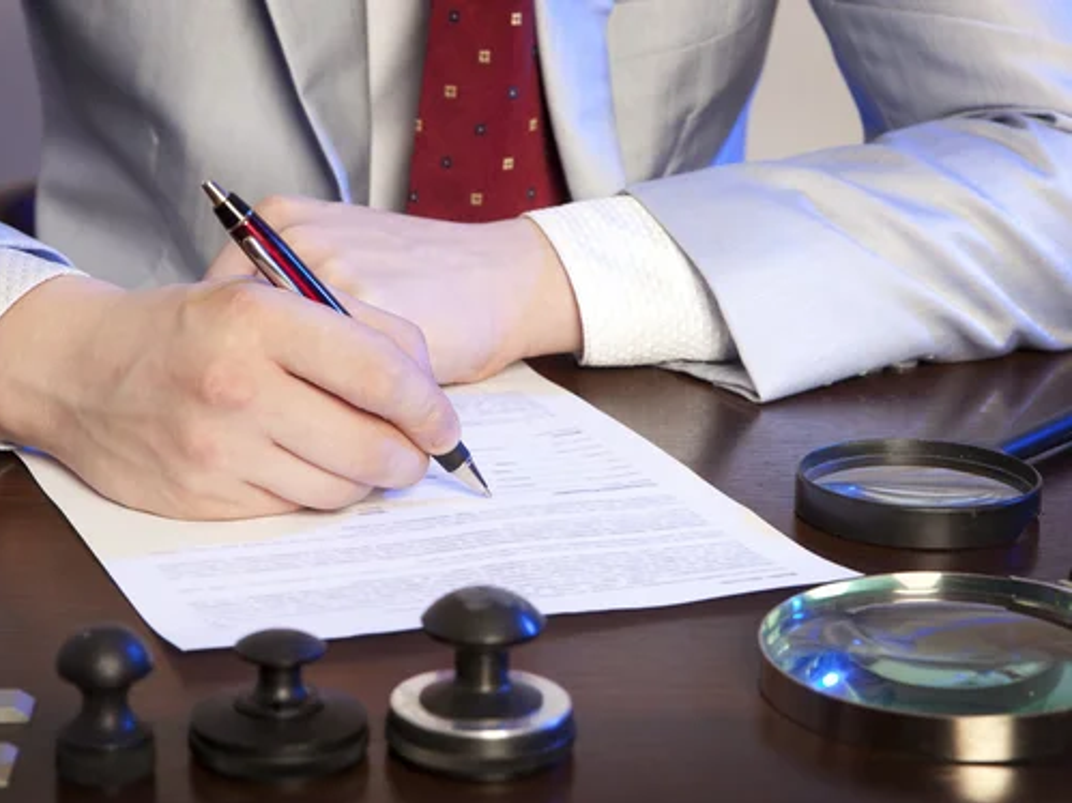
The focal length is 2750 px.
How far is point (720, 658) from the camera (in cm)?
76.8
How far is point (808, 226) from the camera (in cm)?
108.2
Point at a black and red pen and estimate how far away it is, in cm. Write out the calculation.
Position in the image: (308, 288)
Edges: (207, 183), (488, 494)
Apparent span = √((488 − 207)² + (494 − 183)²) = 419 px
Physical span ≈ 14.3 cm
Distance from the camera = focal length × physical span / apparent span = 2750 × 14.3 / 419 = 93.9 cm
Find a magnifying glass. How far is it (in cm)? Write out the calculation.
Position in the image: (929, 488)
Edges: (795, 501), (1070, 445)
Apparent span = √((1070 − 795)² + (501 − 445)²) = 281 px
Physical span ≈ 8.9 cm
Distance from the camera = focal length × physical span / apparent span = 2750 × 8.9 / 281 = 87.1 cm
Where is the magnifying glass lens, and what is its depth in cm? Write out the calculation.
Position in the image: (916, 486)
Edges: (813, 479), (1021, 492)
Apparent span = √((1021 − 813)² + (492 − 479)²) = 208 px
Physical span ≈ 6.7 cm
Distance from the camera = focal length × physical span / apparent span = 2750 × 6.7 / 208 = 88.6 cm
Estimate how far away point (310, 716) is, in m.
0.702
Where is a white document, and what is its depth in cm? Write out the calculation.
Position in the image: (447, 533)
Edges: (99, 559), (853, 572)
Apparent span = √((853 − 99)² + (572 − 559)²) = 754 px
Physical span ≈ 23.4 cm
Distance from the camera = focal length × physical span / apparent span = 2750 × 23.4 / 754 = 85.3 cm
